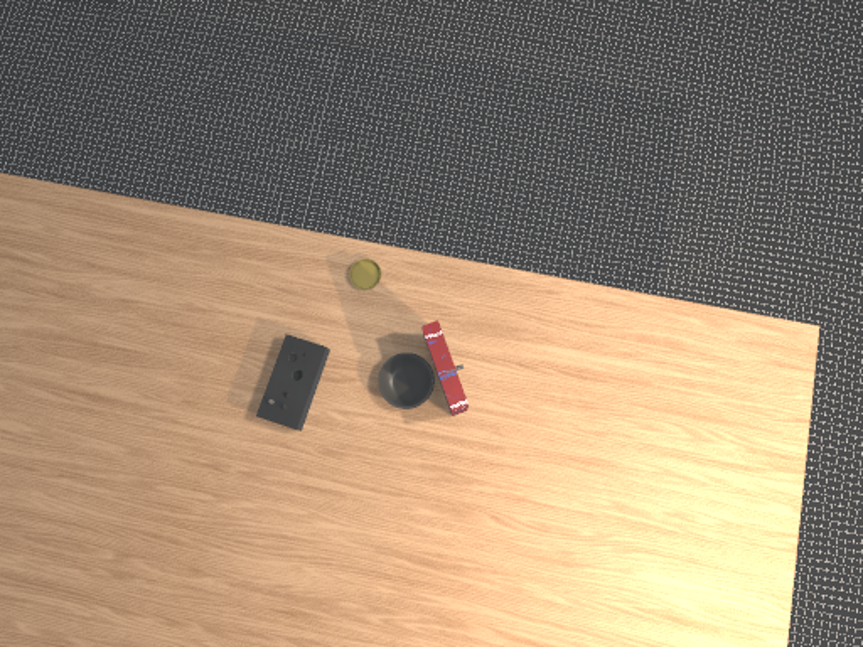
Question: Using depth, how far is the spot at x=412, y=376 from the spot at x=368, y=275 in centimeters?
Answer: approx. 18.8 centimetres

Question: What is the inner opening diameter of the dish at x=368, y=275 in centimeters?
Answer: approx. 5.1 centimetres

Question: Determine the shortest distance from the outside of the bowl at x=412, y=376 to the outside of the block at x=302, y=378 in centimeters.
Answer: approx. 9.4 centimetres

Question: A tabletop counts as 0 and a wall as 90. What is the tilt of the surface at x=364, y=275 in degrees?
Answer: approx. 1 deg

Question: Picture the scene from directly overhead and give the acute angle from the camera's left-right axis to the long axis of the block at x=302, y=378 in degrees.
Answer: approx. 72 deg

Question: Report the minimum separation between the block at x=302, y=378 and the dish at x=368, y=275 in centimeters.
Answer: approx. 11.3 centimetres

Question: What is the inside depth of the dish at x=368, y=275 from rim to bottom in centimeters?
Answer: approx. 0.8 centimetres

